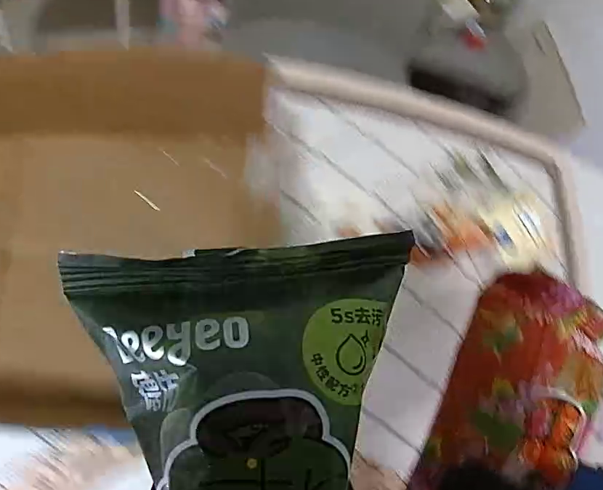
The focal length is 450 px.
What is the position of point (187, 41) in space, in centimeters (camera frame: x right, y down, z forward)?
(-25.8, -51.9, 100.5)

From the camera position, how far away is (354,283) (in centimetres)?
8.7

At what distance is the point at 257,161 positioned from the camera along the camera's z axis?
407 mm

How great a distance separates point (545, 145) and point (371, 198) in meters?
0.320

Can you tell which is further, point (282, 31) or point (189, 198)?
point (282, 31)

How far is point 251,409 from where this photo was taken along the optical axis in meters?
0.081

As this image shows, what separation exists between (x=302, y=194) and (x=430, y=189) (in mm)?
144

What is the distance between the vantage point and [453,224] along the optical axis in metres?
0.401

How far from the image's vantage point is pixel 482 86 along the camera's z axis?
105.3 centimetres

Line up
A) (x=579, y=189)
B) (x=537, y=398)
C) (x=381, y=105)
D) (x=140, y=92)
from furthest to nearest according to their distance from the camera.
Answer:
(x=579, y=189) → (x=381, y=105) → (x=140, y=92) → (x=537, y=398)

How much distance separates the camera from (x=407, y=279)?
0.420 metres

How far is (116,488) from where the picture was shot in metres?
0.291

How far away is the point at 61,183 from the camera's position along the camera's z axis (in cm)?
34.8

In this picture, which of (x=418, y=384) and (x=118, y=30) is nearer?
(x=418, y=384)

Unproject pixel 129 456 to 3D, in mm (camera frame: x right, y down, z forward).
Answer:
(-135, 163, 303)

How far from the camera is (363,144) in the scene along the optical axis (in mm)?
455

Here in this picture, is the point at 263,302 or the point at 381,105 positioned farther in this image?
the point at 381,105

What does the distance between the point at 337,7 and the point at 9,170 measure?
2.377ft

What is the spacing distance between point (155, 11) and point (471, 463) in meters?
1.574

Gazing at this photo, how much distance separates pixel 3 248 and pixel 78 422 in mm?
191

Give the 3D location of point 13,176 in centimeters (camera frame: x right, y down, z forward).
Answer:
(-25.1, -7.5, 33.8)

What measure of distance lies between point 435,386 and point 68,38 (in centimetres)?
145.2

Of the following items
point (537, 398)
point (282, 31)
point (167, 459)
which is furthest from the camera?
point (282, 31)
